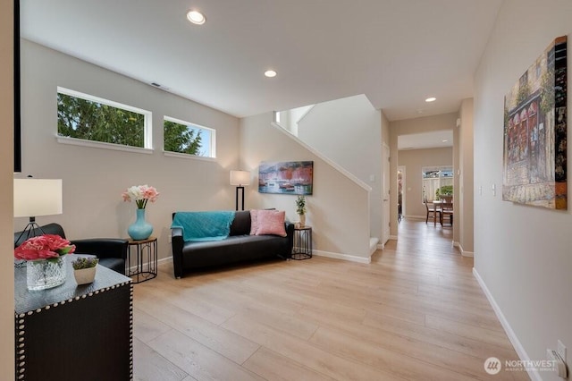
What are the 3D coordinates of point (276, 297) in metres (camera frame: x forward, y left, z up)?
(2.51, 0.10, -1.14)

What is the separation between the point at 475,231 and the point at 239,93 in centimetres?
381

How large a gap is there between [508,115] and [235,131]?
4.23 m

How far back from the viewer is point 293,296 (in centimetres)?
252

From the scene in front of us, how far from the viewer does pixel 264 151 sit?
4660 millimetres

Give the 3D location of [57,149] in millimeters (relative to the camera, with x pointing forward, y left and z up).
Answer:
(2598, 2521, 449)

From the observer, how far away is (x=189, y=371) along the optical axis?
150 cm

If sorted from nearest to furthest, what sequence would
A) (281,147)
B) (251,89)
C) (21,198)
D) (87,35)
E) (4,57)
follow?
1. (4,57)
2. (21,198)
3. (87,35)
4. (251,89)
5. (281,147)

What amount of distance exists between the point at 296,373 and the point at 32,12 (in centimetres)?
352

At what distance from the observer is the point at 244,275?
10.4ft

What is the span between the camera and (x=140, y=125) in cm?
345

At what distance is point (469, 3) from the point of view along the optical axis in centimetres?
194

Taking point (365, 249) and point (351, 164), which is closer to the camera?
point (365, 249)

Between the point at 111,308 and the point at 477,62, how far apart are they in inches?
163

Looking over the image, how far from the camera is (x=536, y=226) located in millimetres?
1416

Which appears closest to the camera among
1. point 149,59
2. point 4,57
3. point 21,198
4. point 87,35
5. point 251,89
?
point 4,57

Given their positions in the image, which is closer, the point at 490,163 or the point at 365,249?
the point at 490,163

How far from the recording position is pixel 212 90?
3623 millimetres

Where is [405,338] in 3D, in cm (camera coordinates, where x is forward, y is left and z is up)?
(181, -92, -114)

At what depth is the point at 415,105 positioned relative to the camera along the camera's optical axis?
4.37 m

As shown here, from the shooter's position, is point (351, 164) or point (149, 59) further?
point (351, 164)

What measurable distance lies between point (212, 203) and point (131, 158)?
1557 millimetres

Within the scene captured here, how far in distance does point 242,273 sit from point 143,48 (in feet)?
9.53
